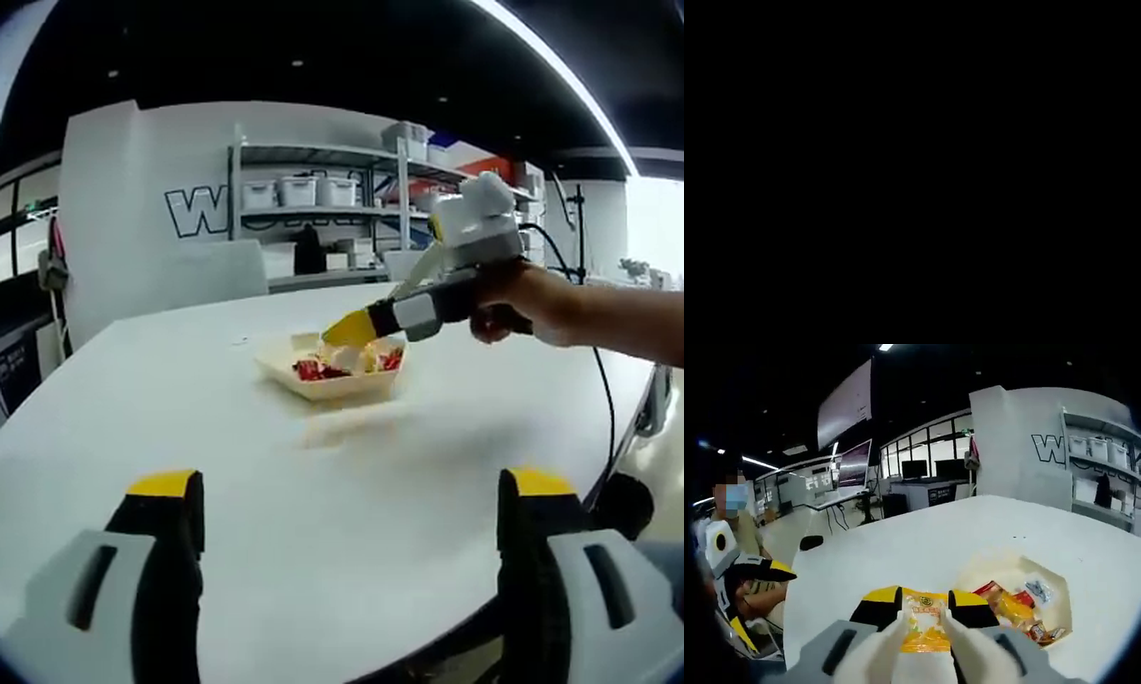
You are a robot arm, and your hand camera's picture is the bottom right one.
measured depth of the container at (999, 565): 260mm
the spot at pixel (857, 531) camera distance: 527mm
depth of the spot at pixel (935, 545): 397mm
